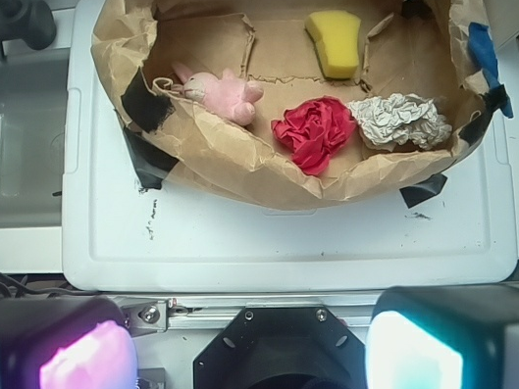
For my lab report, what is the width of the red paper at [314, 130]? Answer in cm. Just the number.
5.7
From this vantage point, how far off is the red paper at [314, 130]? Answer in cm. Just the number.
24.0
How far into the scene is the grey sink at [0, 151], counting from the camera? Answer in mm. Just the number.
319
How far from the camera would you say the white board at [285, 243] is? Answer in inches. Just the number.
11.1
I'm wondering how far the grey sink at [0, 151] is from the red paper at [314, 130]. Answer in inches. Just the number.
12.3
